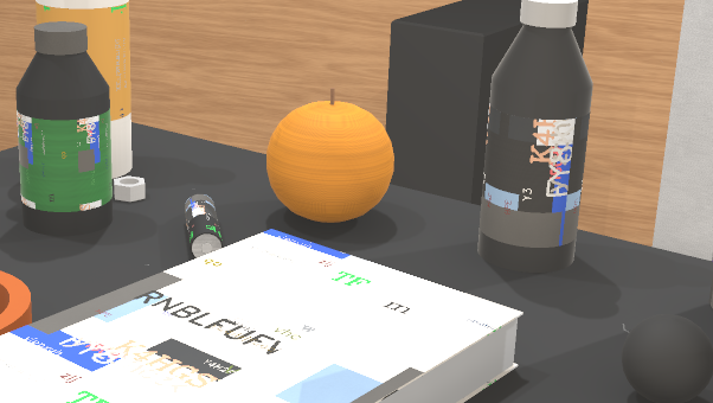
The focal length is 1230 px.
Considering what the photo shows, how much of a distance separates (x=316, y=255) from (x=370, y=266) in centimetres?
2.9

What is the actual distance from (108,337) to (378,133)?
0.255 meters

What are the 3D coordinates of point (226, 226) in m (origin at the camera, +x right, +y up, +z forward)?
(-0.078, -0.015, 0.738)

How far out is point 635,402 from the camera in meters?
0.556

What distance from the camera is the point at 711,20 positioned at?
2706 mm

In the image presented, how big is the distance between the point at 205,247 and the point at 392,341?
177 mm

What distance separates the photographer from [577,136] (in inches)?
26.50

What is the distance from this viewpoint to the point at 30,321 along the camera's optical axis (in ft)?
1.866

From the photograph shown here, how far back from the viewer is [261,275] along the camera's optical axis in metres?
0.600

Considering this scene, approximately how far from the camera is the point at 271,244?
2.096ft

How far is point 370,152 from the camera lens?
2.363 ft

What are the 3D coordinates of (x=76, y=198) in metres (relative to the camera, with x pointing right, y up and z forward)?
(-0.163, 0.002, 0.707)

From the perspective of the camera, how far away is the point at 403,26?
7.069 feet

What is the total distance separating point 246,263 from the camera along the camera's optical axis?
0.613 meters

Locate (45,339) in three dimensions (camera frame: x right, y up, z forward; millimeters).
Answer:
(-134, -60, 524)
